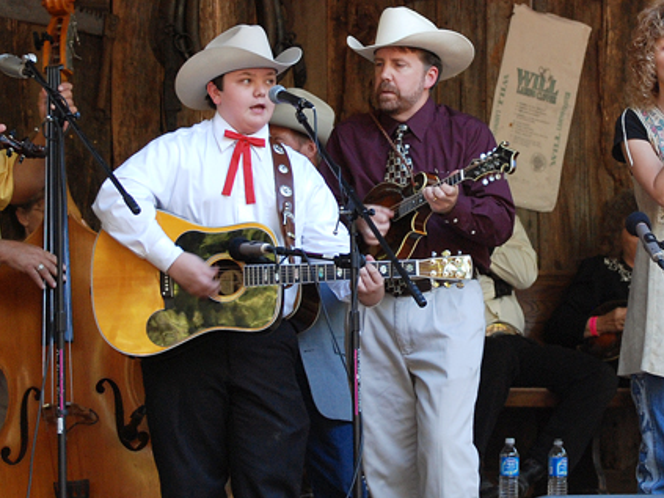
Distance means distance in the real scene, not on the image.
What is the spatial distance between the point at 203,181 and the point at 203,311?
564mm

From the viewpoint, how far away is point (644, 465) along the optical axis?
9.71 meters

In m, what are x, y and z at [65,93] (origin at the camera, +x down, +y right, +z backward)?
(-0.50, -0.86, -10.27)

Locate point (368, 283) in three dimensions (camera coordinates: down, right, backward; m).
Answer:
(0.10, 0.10, -8.93)

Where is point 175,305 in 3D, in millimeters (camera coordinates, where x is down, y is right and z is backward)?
(165, -457, -9210)

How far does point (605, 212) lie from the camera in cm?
1390

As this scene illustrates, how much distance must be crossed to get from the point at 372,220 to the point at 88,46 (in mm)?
4658

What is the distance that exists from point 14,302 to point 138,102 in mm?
2970

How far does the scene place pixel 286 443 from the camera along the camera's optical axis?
9145 millimetres

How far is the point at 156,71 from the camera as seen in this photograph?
1349cm

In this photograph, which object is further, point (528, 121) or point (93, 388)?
point (528, 121)

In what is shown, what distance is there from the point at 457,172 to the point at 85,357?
1.55m

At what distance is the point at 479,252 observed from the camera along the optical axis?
31.9 ft

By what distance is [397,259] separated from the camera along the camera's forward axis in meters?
8.70

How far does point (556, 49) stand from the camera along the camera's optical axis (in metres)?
14.0

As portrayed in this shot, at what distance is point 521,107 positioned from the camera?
1401cm

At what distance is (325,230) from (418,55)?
2.31ft

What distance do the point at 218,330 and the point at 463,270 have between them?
73cm

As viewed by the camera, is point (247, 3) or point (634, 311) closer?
point (634, 311)

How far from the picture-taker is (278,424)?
913 centimetres

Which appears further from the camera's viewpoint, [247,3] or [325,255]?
[247,3]
